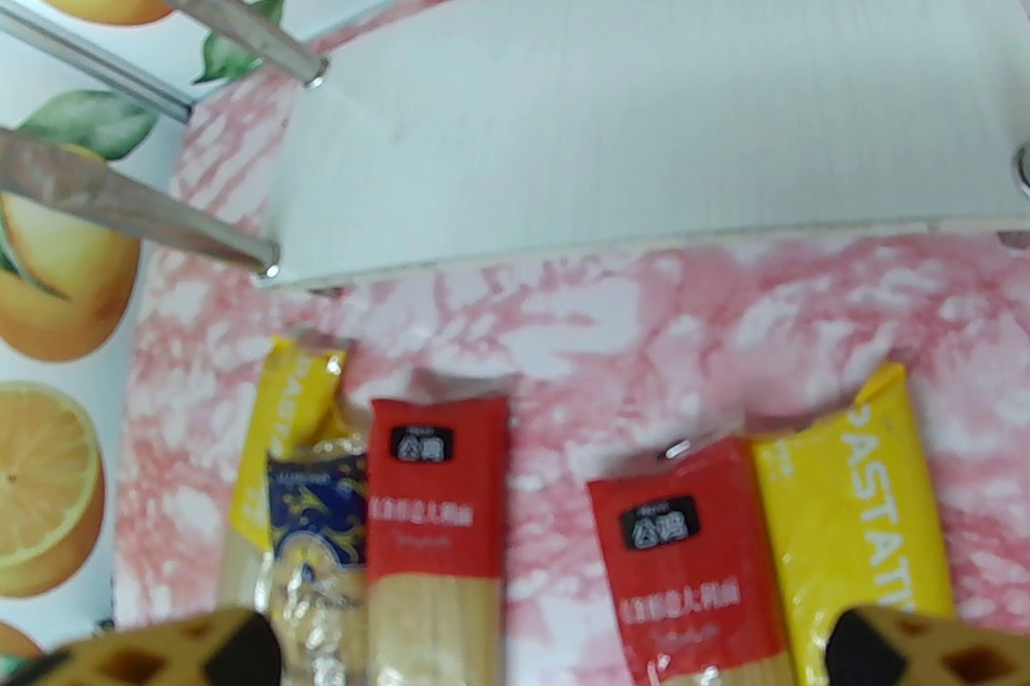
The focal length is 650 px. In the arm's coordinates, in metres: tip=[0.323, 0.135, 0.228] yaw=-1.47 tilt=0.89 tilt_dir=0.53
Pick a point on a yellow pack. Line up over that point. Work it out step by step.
Yellow pack: at (845, 486)
Spot straight below the gripper: (765, 579)
Error right in the image ≈ 0.038 m
Error up in the image ≈ 0.038 m
Image right, in the arm's axes = (cos(yaw), sin(yaw)) = (cos(-1.47), sin(-1.47)) = (0.101, -0.995)
Image up, in the arm's axes = (-sin(yaw), cos(yaw)) = (0.995, 0.101)
Move = error right * image right + error up * image up = 0.038 * (0.101, -0.995) + 0.038 * (0.995, 0.101) = (0.042, -0.034) m
New position = tip + move = (0.323, 0.135) + (0.042, -0.034) = (0.365, 0.101) m
Length of the move = sqrt(0.042^2 + (-0.034)^2) = 0.054 m
Lined up already (within 0.02 m)? 0.054 >= 0.02, so no
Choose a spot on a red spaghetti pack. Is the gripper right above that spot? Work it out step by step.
Red spaghetti pack: at (436, 523)
Spot straight below the gripper: (765, 579)
Error right in the image ≈ -0.176 m
Error up in the image ≈ 0.031 m
Image right, in the arm's axes = (cos(yaw), sin(yaw)) = (cos(-1.47), sin(-1.47)) = (0.101, -0.995)
Image up, in the arm's axes = (-sin(yaw), cos(yaw)) = (0.995, 0.101)
Move = error right * image right + error up * image up = -0.176 * (0.101, -0.995) + 0.031 * (0.995, 0.101) = (0.013, 0.178) m
New position = tip + move = (0.323, 0.135) + (0.013, 0.178) = (0.336, 0.313) m
Length of the move = sqrt(0.013^2 + 0.178^2) = 0.178 m
Lined up (within 0.02 m)? 0.178 >= 0.02, so no
